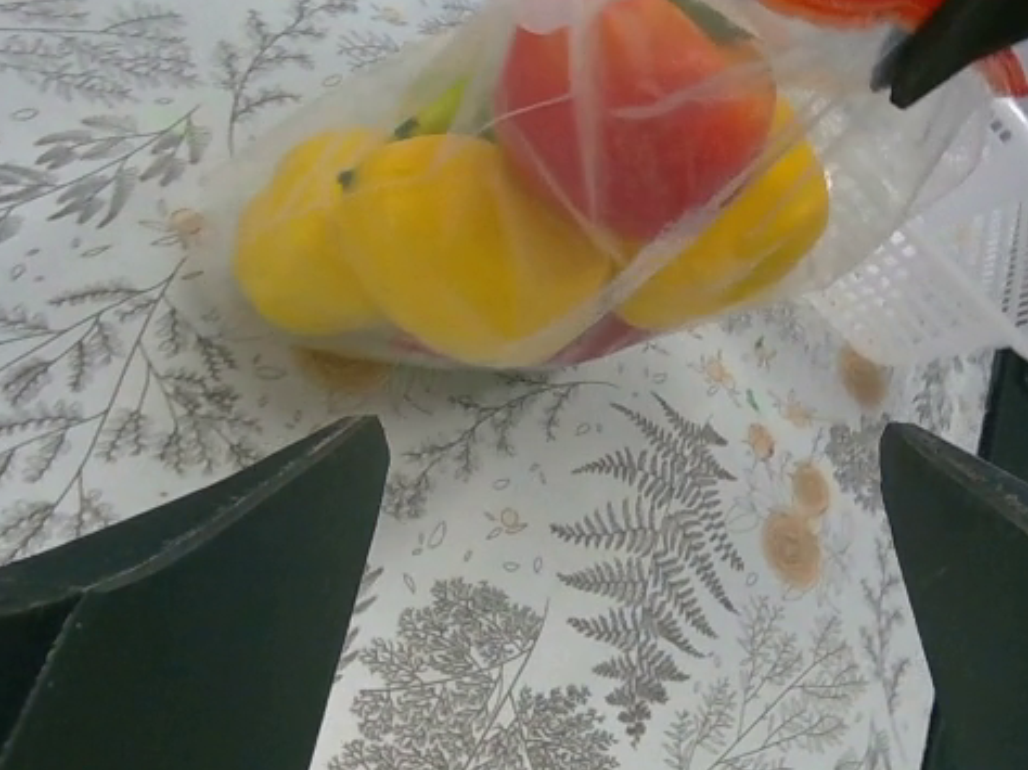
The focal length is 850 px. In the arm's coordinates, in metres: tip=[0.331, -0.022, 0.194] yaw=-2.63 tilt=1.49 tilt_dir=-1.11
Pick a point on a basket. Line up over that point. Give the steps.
Basket: at (946, 304)
Spot straight below the gripper: (308, 651)
Error right in the picture ≈ 0.274 m
Error up in the picture ≈ 0.208 m
Picture right, in the arm's axes = (cos(yaw), sin(yaw)) = (cos(-2.63), sin(-2.63)) = (-0.872, -0.490)
Picture up, in the arm's axes = (-sin(yaw), cos(yaw)) = (0.490, -0.872)
Move = error right × picture right + error up × picture up = 0.274 × (-0.872, -0.490) + 0.208 × (0.490, -0.872) = (-0.137, -0.316) m
New position = tip + move = (0.331, -0.022) + (-0.137, -0.316) = (0.194, -0.338) m
Distance to move = √((-0.137)² + (-0.316)²) = 0.344 m
Already lined up (within 0.02 m)? 0.344 ≥ 0.02, so no
